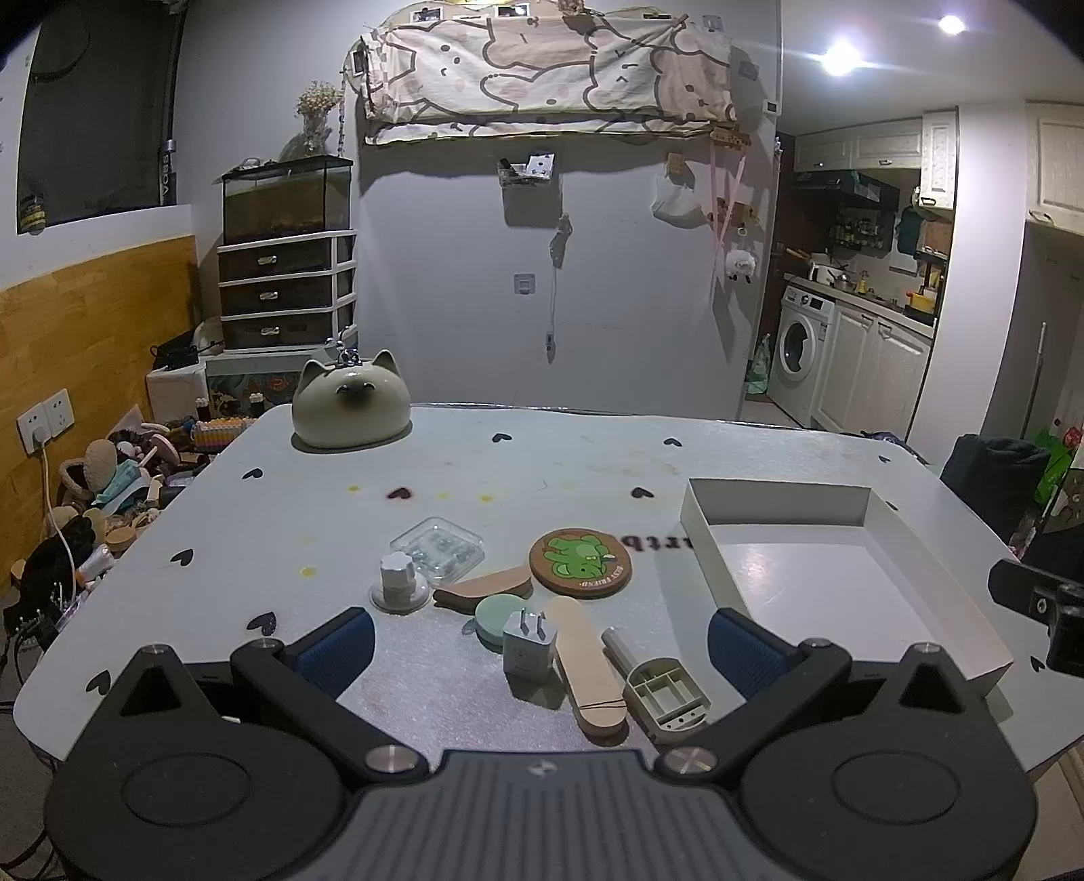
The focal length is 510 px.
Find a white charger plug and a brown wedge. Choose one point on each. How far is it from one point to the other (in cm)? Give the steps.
White charger plug: at (529, 649), depth ≈ 34.4 cm
Brown wedge: at (483, 585), depth ≈ 43.4 cm
Difference in the image plane ≈ 5.2 cm
Depth difference = 43.4 - 34.4 = 9.0 cm
Distance = √(difference in the image plane² + depth difference²) = √(5.2² + 9.0²) = 10.4 cm
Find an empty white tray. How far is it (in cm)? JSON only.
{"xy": [702, 526], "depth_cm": 48.1}
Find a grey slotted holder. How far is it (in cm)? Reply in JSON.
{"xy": [666, 695], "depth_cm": 33.5}
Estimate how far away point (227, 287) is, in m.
1.017
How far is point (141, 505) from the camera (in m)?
0.794
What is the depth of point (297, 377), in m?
1.101
